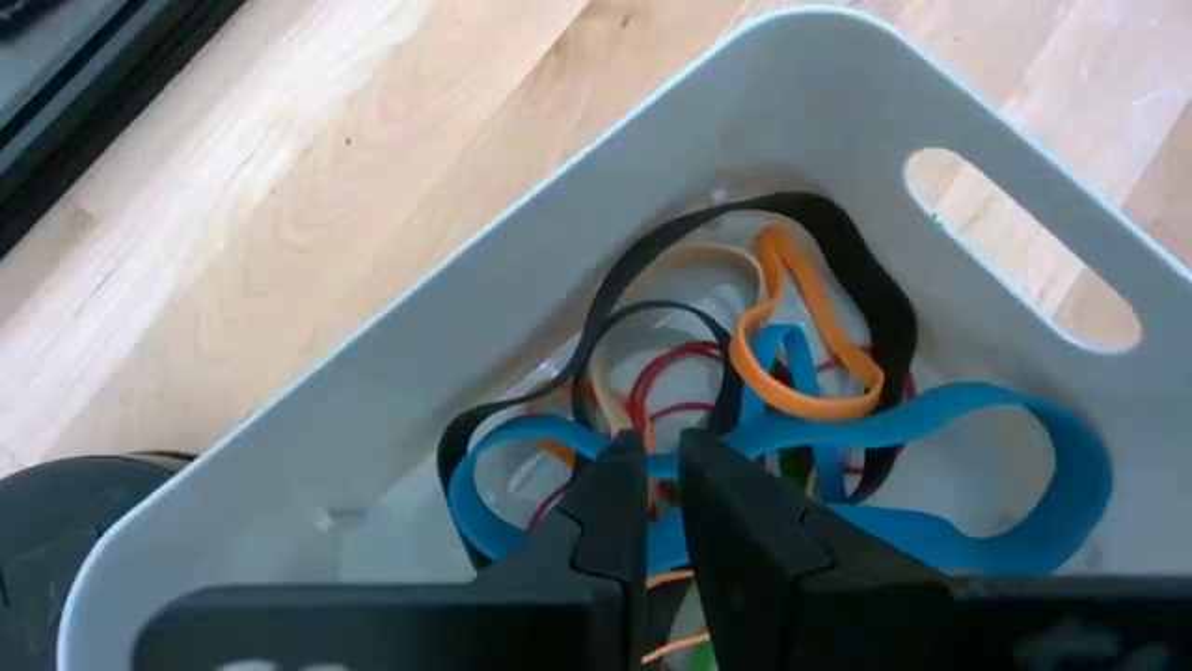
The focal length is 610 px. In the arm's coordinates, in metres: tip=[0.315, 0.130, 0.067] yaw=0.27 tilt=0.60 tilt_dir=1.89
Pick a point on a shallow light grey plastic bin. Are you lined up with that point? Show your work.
Shallow light grey plastic bin: at (805, 110)
Where the gripper would land, going straight down: (644, 466)
Gap right in the image ≈ 0.037 m
Gap up in the image ≈ 0.078 m
Image right, in the arm's axes = (cos(yaw), sin(yaw)) = (cos(0.27), sin(0.27)) = (0.964, 0.267)
Image up, in the arm's axes = (-sin(yaw), cos(yaw)) = (-0.267, 0.964)
Move = gap right × image right + gap up × image up = 0.037 × (0.964, 0.267) + 0.078 × (-0.267, 0.964) = (0.015, 0.085) m
Goal = tip + move = (0.315, 0.130) + (0.015, 0.085) = (0.330, 0.215) m
Length of the move = √(0.015² + 0.085²) = 0.086 m
Lined up (within 0.02 m)? 0.086 ≥ 0.02, so no
